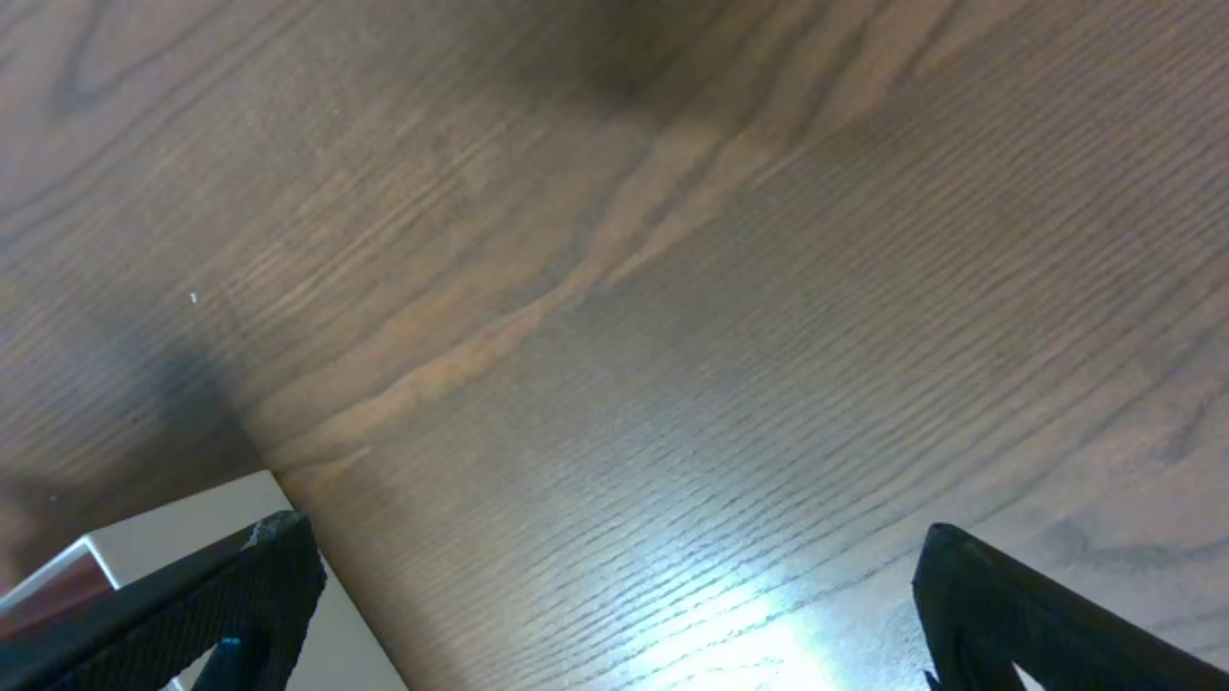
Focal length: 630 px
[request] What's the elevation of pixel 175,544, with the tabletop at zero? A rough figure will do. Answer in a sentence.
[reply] Its height is 7 cm.
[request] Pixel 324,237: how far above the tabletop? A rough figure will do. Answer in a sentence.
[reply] Its height is 0 cm.
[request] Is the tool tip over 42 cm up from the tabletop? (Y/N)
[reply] N
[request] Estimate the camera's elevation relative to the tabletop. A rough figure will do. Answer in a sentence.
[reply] It's 27 cm up.
